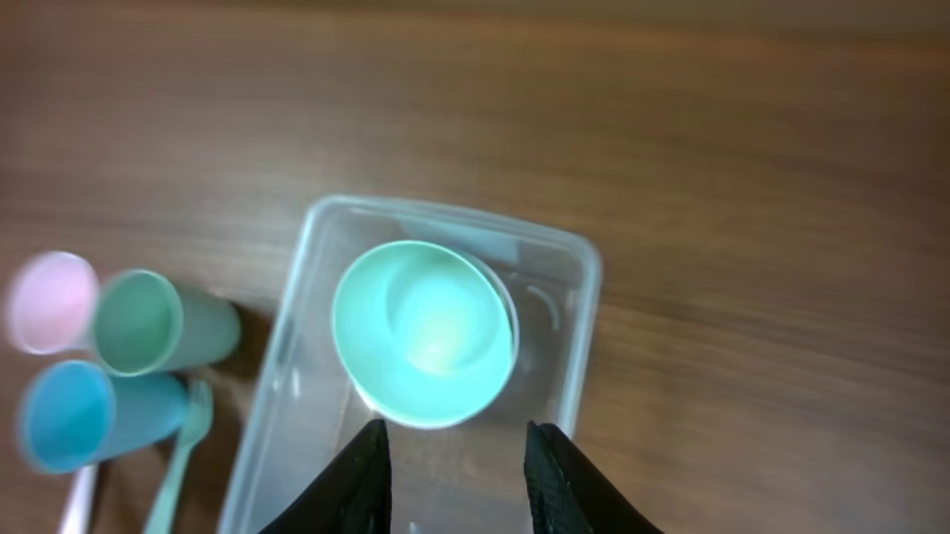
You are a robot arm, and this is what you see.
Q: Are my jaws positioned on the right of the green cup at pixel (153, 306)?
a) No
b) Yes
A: b
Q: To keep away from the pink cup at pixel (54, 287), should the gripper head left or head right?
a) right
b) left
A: a
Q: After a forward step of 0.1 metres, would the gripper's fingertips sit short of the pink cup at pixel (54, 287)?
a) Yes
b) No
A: a
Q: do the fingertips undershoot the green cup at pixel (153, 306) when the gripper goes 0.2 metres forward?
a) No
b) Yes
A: b
